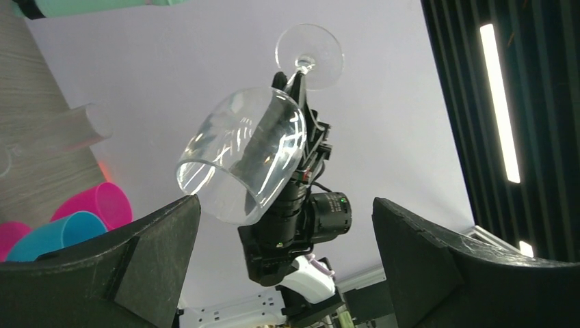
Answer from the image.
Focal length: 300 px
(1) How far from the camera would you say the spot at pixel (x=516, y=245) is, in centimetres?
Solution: 250.5 cm.
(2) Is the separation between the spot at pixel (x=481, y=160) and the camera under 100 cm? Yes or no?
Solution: No.
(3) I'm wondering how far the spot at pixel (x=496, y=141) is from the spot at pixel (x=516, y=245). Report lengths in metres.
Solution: 0.960 m.
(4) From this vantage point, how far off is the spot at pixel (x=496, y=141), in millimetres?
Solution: 2282 mm.
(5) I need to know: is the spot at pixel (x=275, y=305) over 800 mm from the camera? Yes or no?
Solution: No.
